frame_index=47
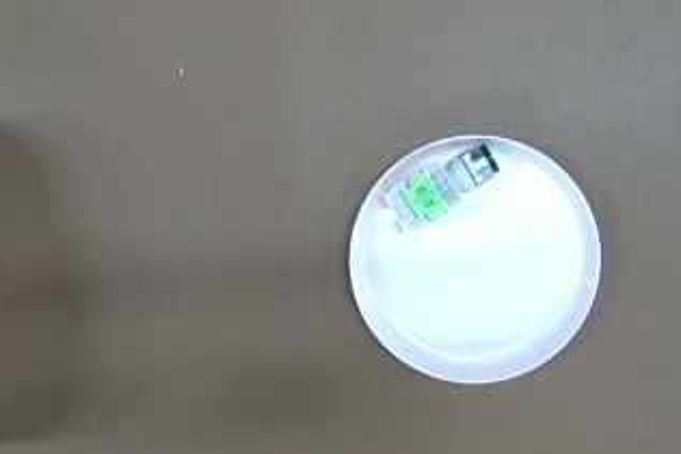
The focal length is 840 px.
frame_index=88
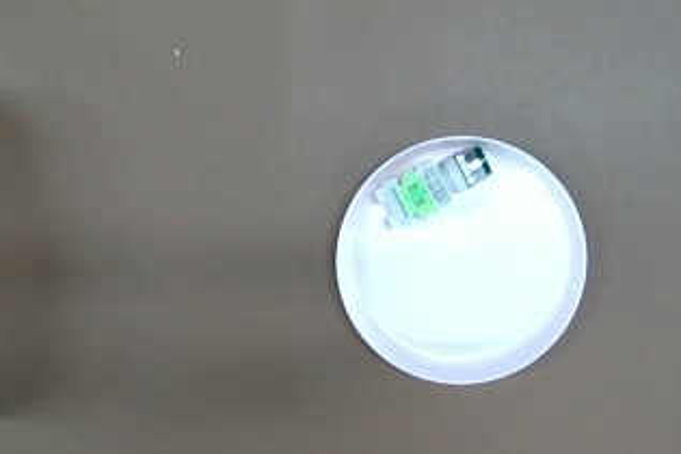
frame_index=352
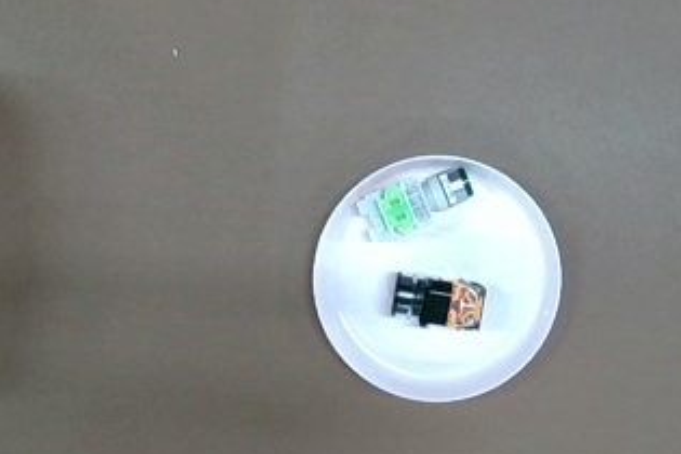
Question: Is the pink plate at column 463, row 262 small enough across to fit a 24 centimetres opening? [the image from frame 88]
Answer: yes

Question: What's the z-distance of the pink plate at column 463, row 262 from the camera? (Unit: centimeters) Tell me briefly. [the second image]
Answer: About 63.1 centimetres.

